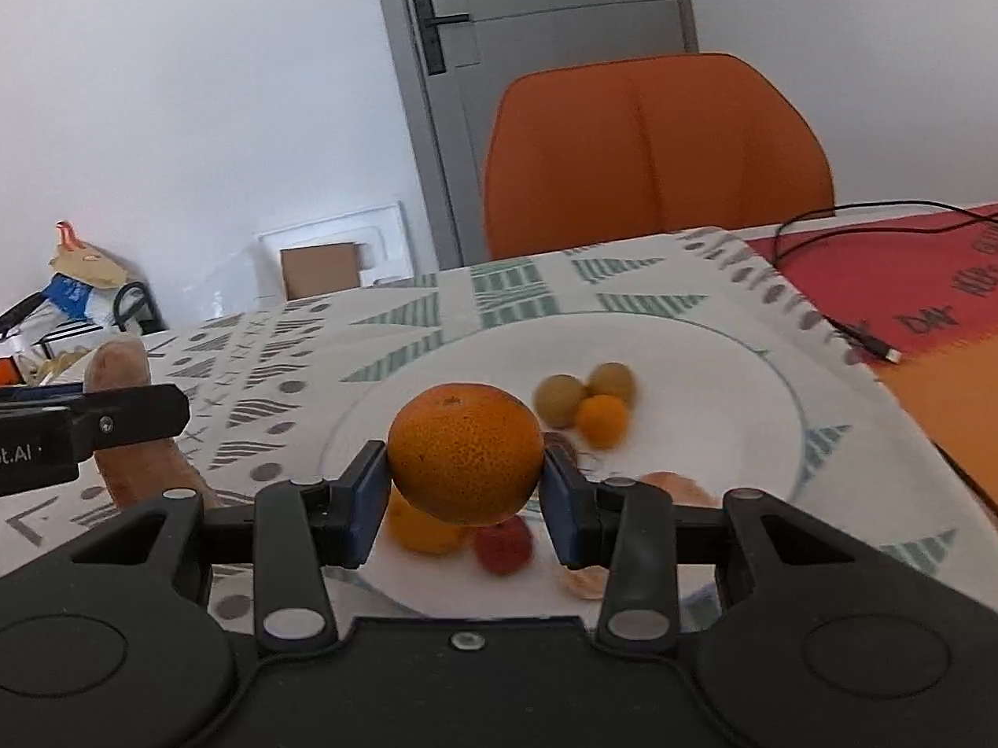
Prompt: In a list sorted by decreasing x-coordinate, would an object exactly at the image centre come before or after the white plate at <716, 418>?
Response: after

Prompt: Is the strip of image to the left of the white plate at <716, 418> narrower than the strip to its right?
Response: no

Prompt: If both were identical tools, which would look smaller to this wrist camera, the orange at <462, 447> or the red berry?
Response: the red berry

